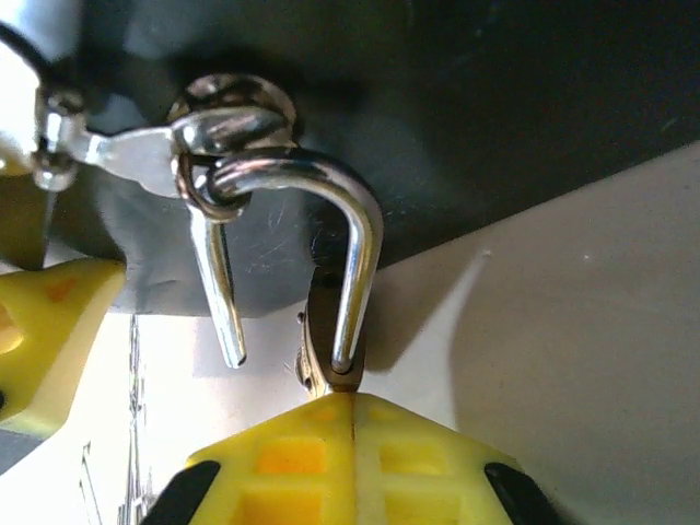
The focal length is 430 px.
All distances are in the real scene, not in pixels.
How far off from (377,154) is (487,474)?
5.0cm

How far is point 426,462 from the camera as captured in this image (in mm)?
71

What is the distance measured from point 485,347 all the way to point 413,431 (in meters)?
0.022

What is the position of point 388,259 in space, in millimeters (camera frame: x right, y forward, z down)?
(10, 103, -1)

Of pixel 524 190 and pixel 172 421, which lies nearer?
pixel 524 190

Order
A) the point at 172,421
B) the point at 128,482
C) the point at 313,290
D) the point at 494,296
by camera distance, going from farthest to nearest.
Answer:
the point at 128,482 > the point at 172,421 > the point at 313,290 > the point at 494,296

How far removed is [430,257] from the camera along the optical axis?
0.096 metres

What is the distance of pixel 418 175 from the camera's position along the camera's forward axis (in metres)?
0.071

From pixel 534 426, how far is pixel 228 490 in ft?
0.166

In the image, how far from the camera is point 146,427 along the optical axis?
294mm

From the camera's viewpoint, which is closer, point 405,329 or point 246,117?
point 246,117

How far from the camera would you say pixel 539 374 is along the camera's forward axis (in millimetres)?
73

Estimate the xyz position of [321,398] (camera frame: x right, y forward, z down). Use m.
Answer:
(-0.006, 0.088, 0.028)

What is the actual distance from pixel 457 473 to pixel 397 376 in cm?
3.9

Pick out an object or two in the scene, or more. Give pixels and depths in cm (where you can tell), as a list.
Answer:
- silver hasp ring (224,115)
- pale table (569,328): 7.0 cm

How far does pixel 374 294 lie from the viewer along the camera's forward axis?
0.111 m

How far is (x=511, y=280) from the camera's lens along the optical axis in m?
0.079

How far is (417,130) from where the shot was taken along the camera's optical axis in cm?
6.1
